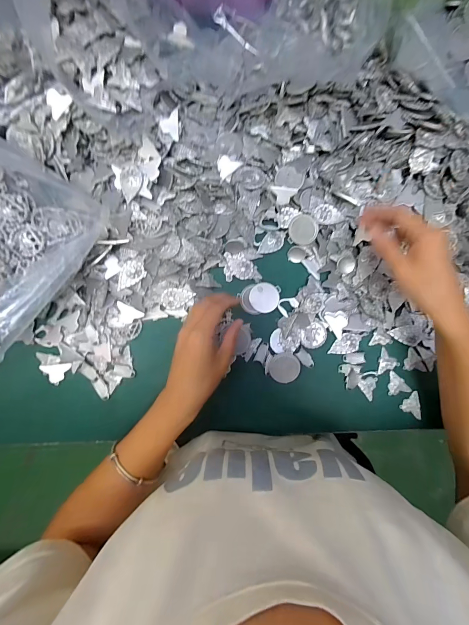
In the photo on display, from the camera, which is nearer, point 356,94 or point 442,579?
point 442,579

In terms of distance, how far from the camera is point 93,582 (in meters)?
0.20

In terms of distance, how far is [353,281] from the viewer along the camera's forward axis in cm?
39.9

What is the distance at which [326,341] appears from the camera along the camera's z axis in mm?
404

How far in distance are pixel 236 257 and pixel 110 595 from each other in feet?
1.12

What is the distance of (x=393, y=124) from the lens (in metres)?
0.36

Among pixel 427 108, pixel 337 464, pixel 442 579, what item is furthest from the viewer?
pixel 427 108

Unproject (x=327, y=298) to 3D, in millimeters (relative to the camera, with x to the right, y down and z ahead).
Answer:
(126, -19, 399)

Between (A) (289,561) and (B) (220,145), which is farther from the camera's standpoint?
(B) (220,145)

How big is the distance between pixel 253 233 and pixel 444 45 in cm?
33.4

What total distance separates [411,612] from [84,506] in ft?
1.00

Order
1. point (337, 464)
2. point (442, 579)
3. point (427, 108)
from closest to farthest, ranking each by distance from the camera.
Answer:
point (442, 579), point (337, 464), point (427, 108)

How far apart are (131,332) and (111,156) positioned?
0.23 metres

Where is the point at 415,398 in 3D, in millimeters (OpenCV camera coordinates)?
(241, 114, 391)

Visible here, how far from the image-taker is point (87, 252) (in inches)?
15.50

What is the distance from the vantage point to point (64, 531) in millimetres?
329

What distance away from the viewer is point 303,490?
0.747 feet

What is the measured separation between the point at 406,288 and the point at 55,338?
0.43 metres

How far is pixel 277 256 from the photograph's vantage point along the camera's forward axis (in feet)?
1.39

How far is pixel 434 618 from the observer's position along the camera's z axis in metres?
0.17

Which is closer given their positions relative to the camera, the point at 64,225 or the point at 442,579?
the point at 442,579

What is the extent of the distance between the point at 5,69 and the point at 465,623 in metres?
0.67

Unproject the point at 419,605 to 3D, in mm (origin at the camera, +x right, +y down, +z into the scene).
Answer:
(105, 166, 170)
